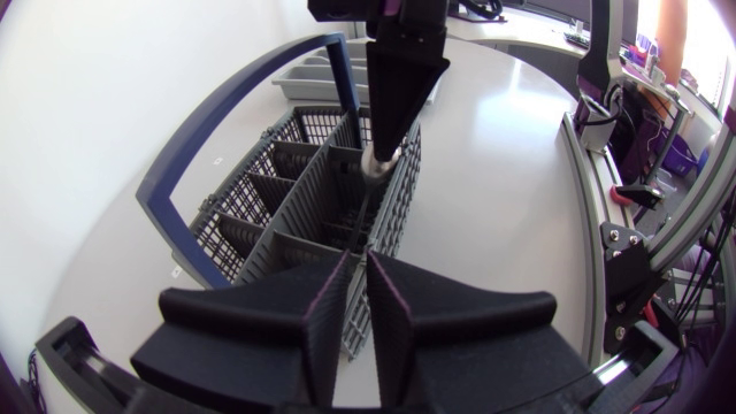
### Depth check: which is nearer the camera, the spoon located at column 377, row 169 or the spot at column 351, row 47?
the spoon located at column 377, row 169

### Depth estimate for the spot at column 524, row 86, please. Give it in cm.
52cm

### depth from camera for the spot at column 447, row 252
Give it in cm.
27cm

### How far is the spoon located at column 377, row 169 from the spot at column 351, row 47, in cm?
62cm

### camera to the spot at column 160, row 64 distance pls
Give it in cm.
48cm

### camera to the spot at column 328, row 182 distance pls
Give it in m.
0.26m

